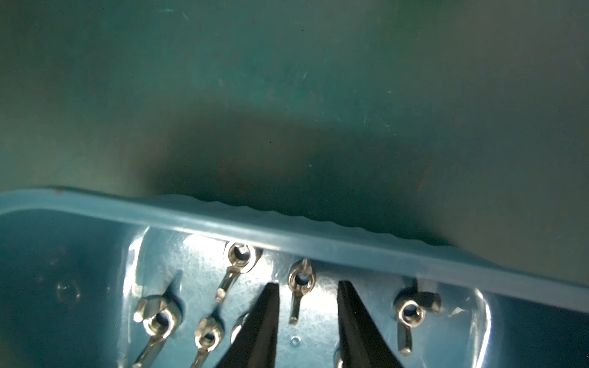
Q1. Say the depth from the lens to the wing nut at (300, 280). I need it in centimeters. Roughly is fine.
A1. Close to 12cm.

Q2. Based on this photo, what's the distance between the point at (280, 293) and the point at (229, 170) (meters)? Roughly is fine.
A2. They're about 0.08m apart.

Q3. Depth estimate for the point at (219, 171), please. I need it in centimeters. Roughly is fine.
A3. Around 13cm.

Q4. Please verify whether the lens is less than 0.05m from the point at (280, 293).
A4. No

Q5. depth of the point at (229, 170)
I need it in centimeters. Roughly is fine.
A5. The camera is 13cm from the point at (229, 170).

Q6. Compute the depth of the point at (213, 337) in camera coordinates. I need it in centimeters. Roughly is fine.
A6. It's about 13cm away.

